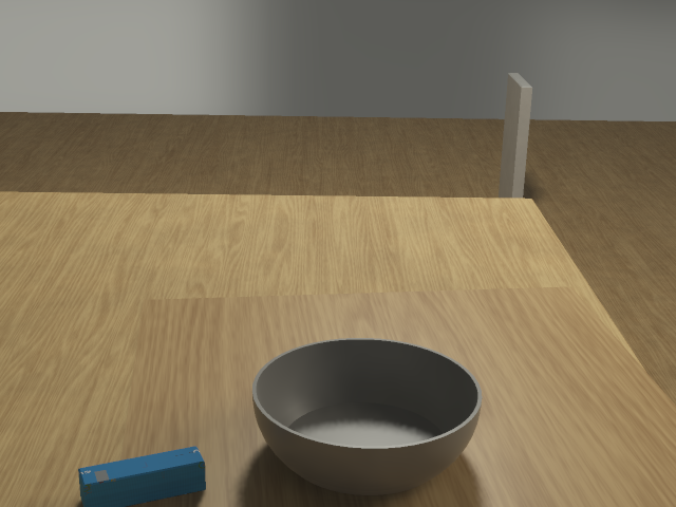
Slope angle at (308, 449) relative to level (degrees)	85
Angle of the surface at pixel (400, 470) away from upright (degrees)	16
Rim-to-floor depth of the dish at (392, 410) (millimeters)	39
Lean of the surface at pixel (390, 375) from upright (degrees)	24
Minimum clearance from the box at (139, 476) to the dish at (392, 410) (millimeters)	37
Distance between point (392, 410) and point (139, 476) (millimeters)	178
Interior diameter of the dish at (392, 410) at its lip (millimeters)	132
